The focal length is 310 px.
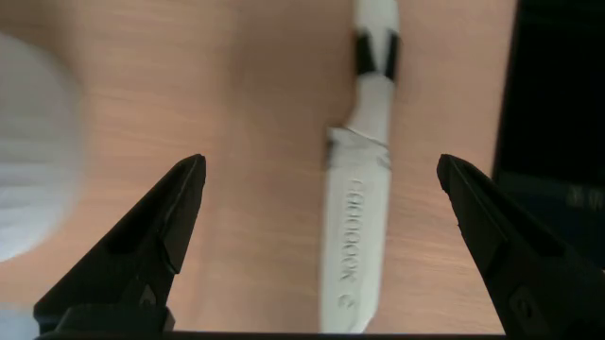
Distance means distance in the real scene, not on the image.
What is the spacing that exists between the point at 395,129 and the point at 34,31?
11.95 inches

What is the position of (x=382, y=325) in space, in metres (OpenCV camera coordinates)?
(0.065, 0.125, 0.245)

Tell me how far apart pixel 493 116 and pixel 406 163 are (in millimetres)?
84

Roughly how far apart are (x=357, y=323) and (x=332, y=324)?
0.019 m

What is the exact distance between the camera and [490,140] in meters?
0.253

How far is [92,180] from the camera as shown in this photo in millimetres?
244

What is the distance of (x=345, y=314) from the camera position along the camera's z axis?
0.760 ft

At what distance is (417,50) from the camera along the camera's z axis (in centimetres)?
25.5

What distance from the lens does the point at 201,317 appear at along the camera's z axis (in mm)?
240

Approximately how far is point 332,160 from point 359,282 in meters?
0.095

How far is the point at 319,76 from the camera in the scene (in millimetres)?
253

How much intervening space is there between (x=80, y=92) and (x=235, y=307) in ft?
0.696

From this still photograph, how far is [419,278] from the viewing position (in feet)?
0.811

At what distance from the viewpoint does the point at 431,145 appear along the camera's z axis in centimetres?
25.1

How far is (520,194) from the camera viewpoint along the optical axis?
25.0 cm

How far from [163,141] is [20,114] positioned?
0.086 meters

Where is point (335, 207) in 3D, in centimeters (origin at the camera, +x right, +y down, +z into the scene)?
(2.6, 2.9, 23.5)

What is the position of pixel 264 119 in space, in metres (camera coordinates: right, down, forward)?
(-0.030, -0.041, 0.250)
